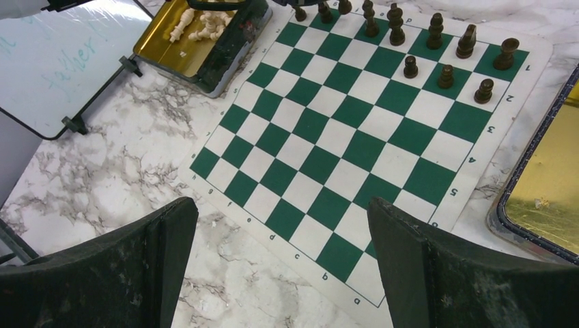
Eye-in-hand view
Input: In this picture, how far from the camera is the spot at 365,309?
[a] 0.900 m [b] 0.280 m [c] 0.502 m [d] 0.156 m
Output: b
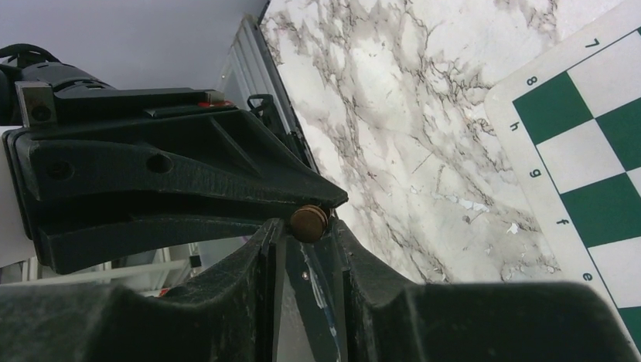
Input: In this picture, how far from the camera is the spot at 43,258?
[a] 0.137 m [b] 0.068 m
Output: a
